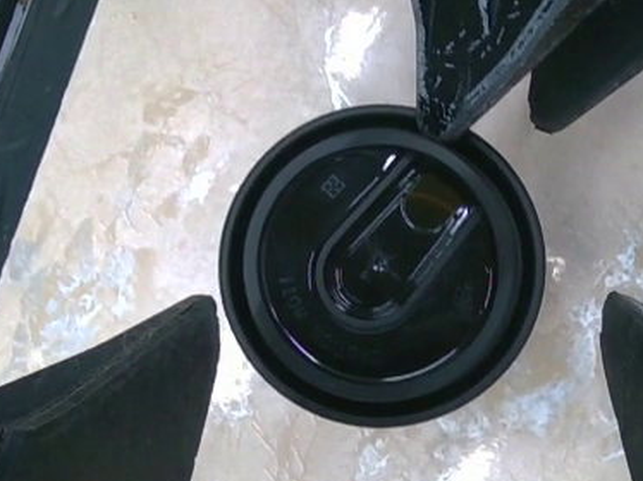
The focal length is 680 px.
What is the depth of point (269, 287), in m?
0.17
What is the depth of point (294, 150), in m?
0.18
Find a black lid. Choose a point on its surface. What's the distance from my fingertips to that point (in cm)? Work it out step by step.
Where the fingertips would meet: pixel (407, 310), depth ≈ 14.9 cm
Black lid: pixel (384, 256), depth ≈ 17.4 cm
Ahead = object depth − fingertip depth = 17.4 − 14.9 = 2.5 cm
Right of the fingertips ≈ -0.6 cm
Down from the fingertips ≈ -1.1 cm
Straight-line distance = √(ahead² + right² + down²) = √(2.5² + (-0.6)² + (-1.1)²) = 2.8 cm
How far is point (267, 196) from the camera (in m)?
0.17
